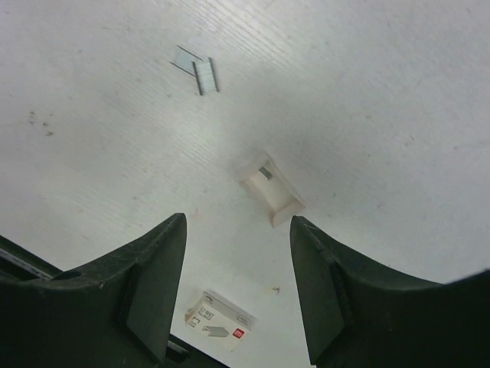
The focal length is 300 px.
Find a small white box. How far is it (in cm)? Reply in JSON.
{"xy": [215, 317], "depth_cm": 26.5}
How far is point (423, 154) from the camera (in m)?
0.224
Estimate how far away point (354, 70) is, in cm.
20.8
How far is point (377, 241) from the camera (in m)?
0.250
